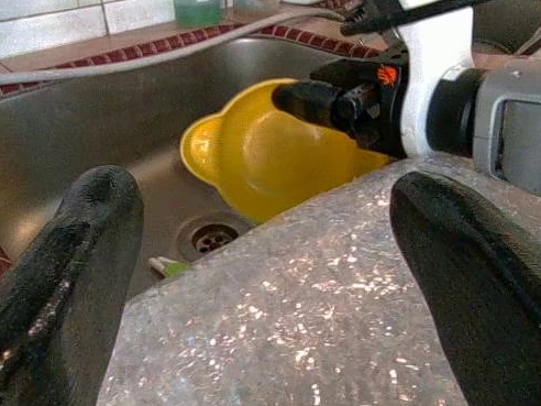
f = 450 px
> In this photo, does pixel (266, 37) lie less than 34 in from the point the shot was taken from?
yep
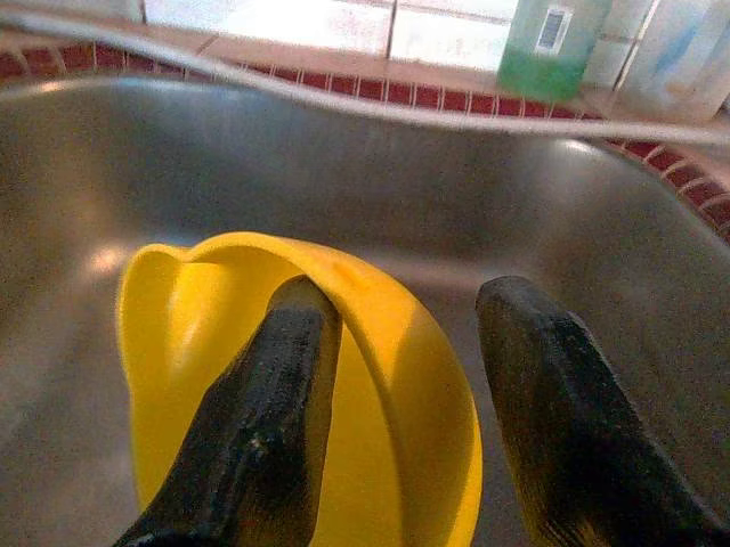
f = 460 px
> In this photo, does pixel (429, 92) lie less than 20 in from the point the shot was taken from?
yep
